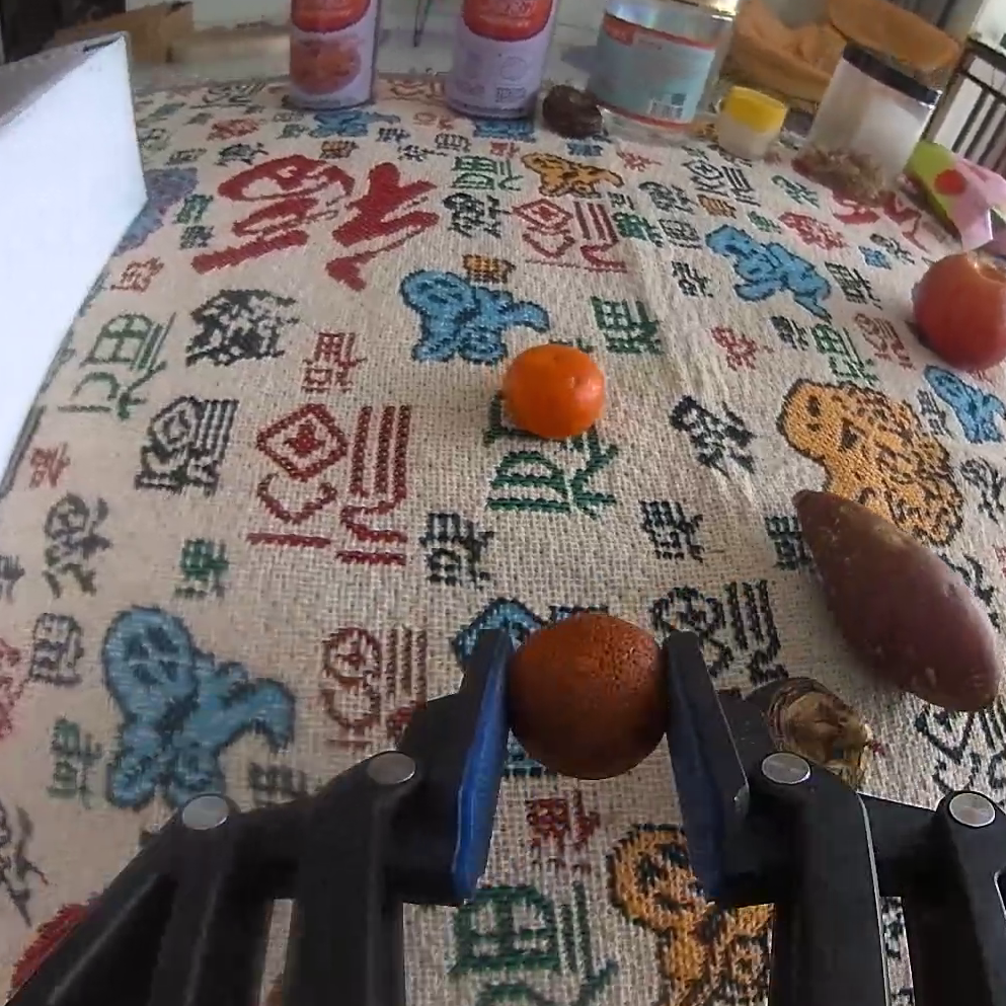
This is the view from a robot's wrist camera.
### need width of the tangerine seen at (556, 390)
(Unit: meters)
Approx. 0.035 meters

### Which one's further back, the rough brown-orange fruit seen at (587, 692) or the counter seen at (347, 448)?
The counter

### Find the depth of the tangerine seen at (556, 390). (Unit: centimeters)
Approx. 19.8 centimeters

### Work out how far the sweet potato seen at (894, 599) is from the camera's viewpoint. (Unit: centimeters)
Approx. 16.8 centimeters

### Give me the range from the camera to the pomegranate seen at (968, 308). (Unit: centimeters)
Approx. 28.0 centimeters

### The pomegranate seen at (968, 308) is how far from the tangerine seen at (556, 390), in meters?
Approx. 0.240 meters

